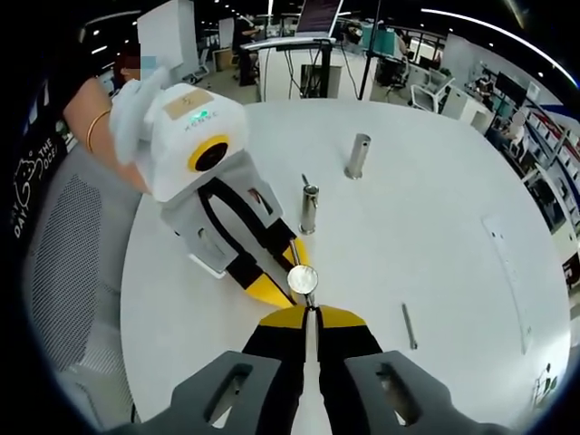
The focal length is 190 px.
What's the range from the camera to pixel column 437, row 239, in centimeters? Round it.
about 21 centimeters

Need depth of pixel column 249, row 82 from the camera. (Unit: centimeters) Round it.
about 260 centimeters

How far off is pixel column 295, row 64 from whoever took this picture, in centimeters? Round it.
about 135 centimeters

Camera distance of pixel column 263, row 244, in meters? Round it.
about 0.16 meters

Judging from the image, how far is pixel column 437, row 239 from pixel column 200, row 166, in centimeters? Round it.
about 27 centimeters

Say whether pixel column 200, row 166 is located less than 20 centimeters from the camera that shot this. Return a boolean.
true

